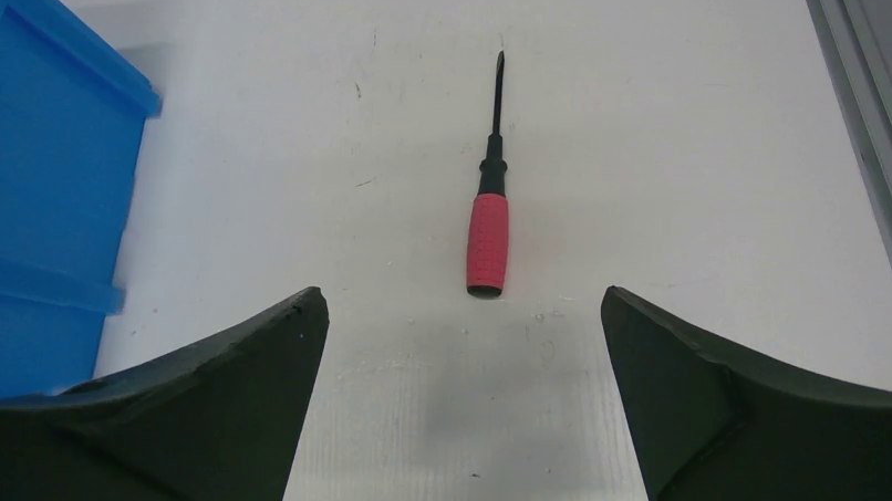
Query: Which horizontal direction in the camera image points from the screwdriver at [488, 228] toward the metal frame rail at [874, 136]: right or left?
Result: Right
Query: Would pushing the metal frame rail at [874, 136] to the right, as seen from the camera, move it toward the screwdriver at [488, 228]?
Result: No
